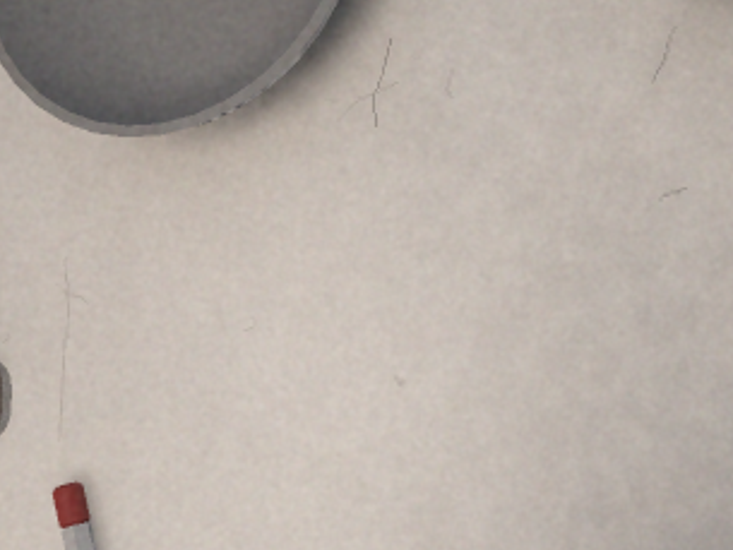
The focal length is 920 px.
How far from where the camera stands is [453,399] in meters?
0.23

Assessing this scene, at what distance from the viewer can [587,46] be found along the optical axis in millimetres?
230

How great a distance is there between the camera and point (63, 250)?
0.951ft

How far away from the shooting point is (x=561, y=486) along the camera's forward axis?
0.708 feet

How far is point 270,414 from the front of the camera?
25.3 centimetres

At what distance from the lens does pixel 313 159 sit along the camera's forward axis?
0.850 ft
